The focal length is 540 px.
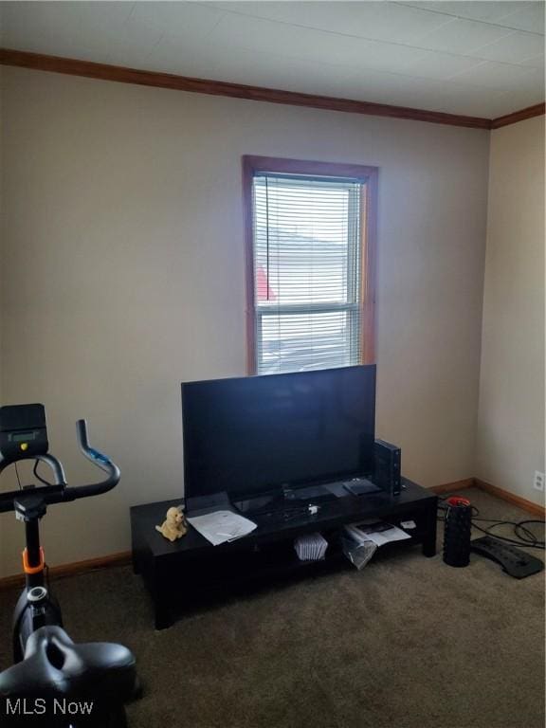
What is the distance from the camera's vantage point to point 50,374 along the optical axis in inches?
105

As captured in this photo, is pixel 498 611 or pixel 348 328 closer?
pixel 498 611

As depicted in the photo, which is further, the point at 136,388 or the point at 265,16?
the point at 136,388

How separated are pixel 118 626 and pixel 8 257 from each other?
1.75 m

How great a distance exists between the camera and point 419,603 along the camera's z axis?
2.58 meters

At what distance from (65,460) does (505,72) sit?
9.73 feet

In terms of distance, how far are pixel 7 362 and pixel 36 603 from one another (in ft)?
4.08

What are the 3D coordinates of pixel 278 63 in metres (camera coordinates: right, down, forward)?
(0.02, -1.42, 2.55)

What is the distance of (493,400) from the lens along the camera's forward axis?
382cm

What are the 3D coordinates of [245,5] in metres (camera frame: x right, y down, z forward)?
(-0.10, -1.31, 1.98)

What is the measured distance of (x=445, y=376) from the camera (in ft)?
12.3

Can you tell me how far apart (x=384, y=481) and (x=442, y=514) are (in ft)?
2.67

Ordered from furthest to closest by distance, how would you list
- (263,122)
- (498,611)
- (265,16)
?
1. (263,122)
2. (498,611)
3. (265,16)

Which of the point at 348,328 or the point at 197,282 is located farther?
the point at 348,328

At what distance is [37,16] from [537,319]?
3097 mm

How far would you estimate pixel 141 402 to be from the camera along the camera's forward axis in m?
2.87

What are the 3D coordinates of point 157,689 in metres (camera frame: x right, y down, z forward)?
(-0.43, 1.23, 2.04)

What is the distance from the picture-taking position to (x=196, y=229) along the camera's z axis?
9.47 feet

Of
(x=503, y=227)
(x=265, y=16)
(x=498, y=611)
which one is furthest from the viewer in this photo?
(x=503, y=227)

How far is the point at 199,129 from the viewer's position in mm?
2826

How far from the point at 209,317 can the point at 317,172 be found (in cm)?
106

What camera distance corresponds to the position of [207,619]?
246 cm

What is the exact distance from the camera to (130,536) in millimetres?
2953
